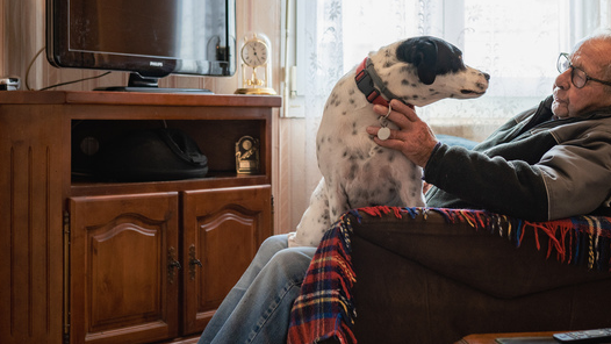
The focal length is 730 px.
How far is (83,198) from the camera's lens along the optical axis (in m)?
2.24

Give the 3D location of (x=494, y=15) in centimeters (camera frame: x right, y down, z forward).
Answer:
(84, -70, 321)

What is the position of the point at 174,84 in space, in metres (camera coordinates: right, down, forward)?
(-0.52, -0.35, 3.00)

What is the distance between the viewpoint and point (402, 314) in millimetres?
1479

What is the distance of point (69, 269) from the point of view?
221cm

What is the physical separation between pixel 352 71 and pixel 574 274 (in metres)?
0.69

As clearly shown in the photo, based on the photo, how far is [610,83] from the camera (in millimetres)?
1635

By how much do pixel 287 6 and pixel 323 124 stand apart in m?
1.52

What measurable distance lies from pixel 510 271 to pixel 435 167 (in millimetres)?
262

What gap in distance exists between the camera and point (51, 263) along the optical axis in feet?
7.23

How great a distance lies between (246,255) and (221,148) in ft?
1.61

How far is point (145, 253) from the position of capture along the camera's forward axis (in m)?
2.35

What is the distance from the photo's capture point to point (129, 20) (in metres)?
2.55

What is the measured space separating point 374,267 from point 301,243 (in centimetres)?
36

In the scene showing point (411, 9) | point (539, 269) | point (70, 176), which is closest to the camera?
point (539, 269)

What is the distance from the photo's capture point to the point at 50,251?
2202 millimetres

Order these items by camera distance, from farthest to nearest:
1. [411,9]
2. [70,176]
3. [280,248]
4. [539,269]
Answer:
1. [411,9]
2. [70,176]
3. [280,248]
4. [539,269]

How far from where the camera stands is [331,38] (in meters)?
3.09

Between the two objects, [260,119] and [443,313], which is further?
[260,119]

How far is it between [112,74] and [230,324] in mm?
1594

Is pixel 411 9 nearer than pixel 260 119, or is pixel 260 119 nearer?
pixel 260 119

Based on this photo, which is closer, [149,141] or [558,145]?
[558,145]

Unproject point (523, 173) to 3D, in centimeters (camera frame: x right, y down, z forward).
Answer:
(44, 0, 144)
